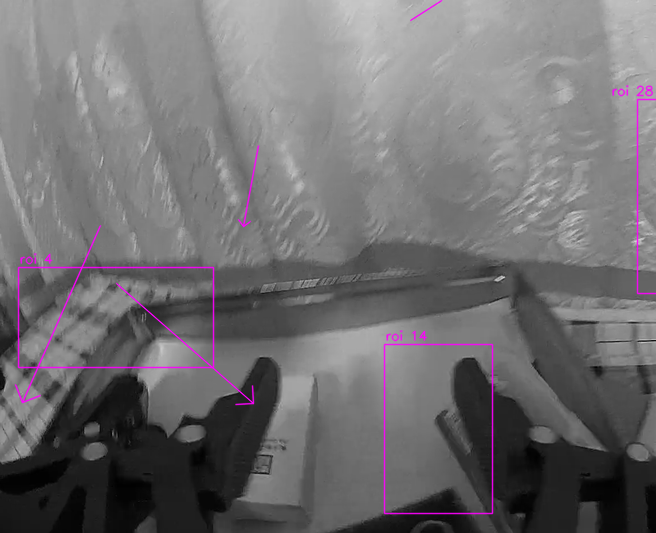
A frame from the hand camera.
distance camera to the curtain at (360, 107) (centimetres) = 24
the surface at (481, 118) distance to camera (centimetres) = 19
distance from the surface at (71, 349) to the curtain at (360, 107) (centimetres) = 37
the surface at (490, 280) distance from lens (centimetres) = 21
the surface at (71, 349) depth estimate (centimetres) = 30
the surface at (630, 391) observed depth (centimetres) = 13
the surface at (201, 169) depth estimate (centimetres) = 27
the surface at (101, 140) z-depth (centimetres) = 31
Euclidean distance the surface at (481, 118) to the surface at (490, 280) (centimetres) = 11
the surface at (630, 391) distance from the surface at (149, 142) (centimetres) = 42
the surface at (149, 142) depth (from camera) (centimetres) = 29
